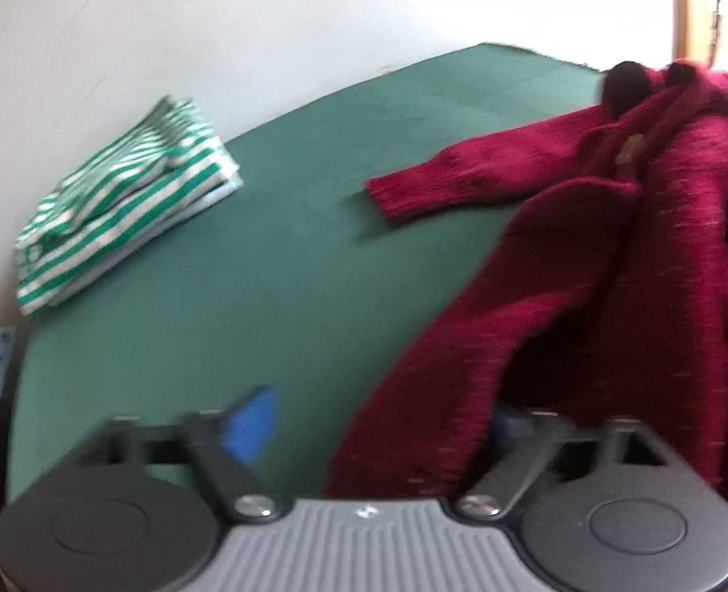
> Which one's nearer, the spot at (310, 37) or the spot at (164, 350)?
The spot at (164, 350).
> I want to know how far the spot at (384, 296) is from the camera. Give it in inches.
Roughly 8 inches.
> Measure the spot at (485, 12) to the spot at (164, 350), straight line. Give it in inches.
Roughly 26 inches.
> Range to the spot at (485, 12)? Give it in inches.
Roughly 19 inches.
